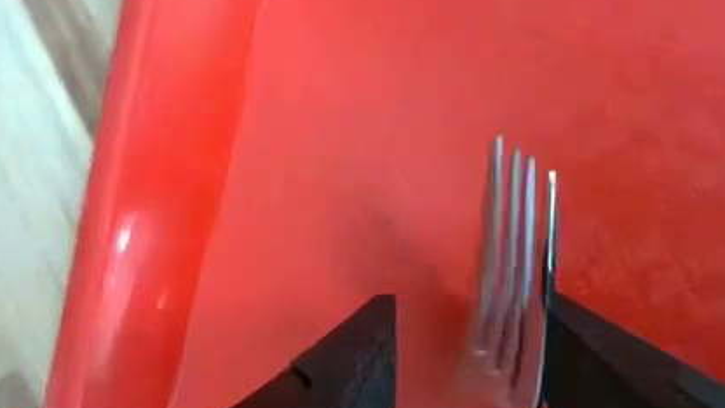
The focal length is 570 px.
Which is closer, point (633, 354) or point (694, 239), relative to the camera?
point (633, 354)

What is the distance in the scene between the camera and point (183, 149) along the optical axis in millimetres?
136

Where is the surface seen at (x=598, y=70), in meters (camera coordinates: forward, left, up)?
(0.110, -0.048, 0.027)

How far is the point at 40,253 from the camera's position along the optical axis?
0.17 meters

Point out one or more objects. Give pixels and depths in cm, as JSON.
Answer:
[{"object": "fork", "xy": [501, 314], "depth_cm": 11.6}]

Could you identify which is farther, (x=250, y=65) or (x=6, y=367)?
(x=6, y=367)

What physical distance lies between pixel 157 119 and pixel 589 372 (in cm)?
10.3

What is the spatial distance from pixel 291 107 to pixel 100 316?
0.07m

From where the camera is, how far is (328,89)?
0.13 m

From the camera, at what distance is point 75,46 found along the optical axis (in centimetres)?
16.0

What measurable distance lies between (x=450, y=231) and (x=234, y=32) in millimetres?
67

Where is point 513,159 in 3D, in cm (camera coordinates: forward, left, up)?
(11.7, -3.2, 0.9)

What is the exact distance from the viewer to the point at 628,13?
10.8cm

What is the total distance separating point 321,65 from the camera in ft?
0.43

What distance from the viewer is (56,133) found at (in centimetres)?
16.4

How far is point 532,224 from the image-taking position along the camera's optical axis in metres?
0.12

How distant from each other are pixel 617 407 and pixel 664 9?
78 millimetres

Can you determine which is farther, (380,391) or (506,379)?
(506,379)
